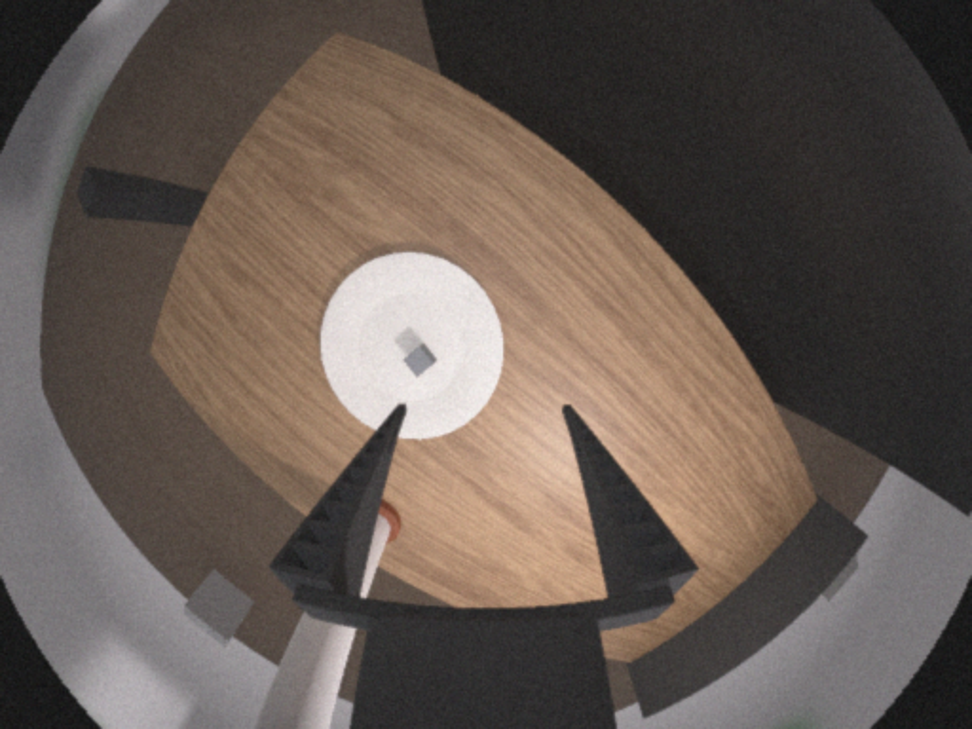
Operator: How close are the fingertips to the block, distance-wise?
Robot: 10 inches.
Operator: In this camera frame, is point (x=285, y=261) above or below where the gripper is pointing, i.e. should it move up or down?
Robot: Up.
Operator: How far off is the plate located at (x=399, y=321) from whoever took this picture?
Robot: 16 inches.
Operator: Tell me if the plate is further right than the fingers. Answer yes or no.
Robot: No.
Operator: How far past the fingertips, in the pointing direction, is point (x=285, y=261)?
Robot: 11 inches.
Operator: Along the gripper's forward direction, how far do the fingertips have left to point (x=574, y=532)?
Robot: 7 inches.
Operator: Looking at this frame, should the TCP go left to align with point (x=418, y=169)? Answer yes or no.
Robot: Yes.
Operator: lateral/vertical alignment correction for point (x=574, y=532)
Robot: Right: 6 inches, down: 15 inches.
